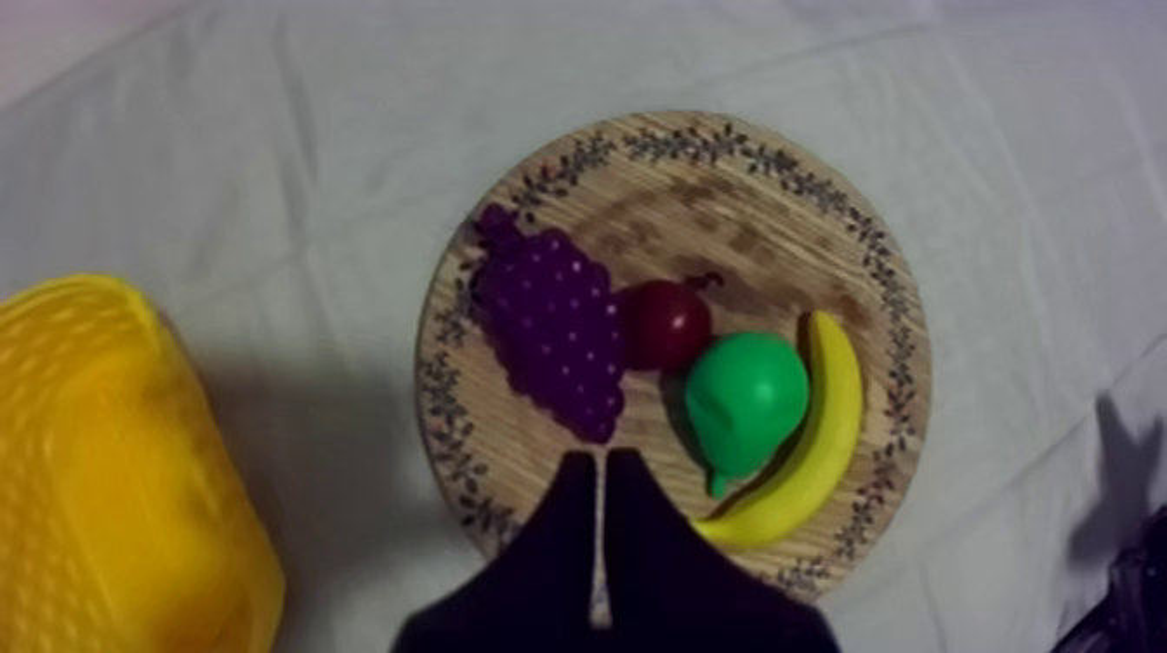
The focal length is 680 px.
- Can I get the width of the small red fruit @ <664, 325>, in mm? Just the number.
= 47
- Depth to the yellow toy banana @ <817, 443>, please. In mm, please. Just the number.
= 370
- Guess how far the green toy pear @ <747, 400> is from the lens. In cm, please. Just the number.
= 34.2
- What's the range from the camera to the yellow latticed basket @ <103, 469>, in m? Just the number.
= 0.342
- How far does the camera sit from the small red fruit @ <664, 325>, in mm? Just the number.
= 358
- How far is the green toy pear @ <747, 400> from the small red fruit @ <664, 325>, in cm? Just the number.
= 6.0
